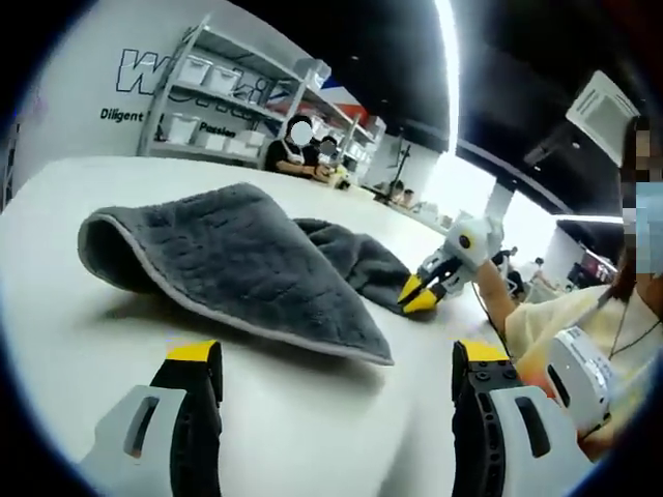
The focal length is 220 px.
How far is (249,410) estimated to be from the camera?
104mm

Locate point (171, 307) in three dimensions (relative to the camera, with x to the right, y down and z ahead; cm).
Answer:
(-14.2, 5.0, 14.7)

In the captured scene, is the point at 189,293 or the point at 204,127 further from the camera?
the point at 204,127

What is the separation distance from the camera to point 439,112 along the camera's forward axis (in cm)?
357.7

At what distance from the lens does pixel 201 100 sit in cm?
173.2

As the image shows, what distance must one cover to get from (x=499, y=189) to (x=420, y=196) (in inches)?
97.66

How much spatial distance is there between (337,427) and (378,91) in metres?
4.995

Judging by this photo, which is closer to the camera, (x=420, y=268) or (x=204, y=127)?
(x=420, y=268)

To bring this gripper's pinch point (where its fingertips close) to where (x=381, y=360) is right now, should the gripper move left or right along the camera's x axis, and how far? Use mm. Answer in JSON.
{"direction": "right", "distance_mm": 38}

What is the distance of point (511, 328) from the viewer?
332mm

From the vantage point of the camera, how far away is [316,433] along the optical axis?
0.344 feet

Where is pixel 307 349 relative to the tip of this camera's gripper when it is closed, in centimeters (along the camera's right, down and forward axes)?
(-2.2, 3.8, 5.5)

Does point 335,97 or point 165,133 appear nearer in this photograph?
point 165,133

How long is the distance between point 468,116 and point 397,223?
4.018 meters

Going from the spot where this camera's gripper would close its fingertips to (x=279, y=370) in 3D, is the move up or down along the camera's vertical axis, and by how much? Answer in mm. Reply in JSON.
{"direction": "down", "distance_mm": 42}

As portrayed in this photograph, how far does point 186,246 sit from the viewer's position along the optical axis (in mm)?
155

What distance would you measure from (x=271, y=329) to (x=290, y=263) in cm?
5.7

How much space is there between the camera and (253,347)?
0.156m

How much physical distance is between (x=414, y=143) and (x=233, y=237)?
22.436 ft

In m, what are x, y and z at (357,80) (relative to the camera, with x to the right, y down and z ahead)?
(0.442, -3.328, 3.387)

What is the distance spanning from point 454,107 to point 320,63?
6.747ft

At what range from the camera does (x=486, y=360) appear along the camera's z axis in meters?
0.072

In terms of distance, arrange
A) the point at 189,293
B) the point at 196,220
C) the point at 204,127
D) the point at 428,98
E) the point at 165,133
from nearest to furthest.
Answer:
1. the point at 189,293
2. the point at 196,220
3. the point at 165,133
4. the point at 204,127
5. the point at 428,98

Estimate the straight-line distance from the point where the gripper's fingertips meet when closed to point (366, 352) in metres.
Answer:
0.045

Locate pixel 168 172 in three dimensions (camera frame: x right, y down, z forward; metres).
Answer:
(-0.493, -0.226, 0.480)

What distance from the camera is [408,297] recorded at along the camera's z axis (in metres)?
0.305

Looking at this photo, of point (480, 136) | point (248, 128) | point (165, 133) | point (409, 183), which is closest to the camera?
point (165, 133)
